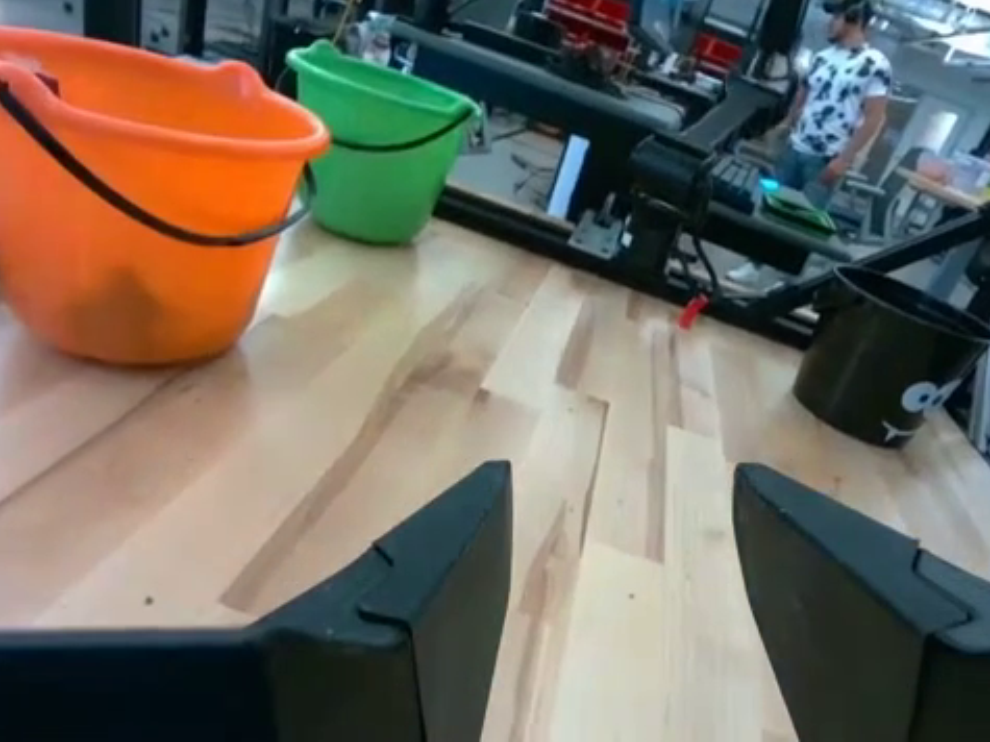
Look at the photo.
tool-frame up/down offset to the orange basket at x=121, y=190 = up 3.2cm
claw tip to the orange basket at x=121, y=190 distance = 27.1cm
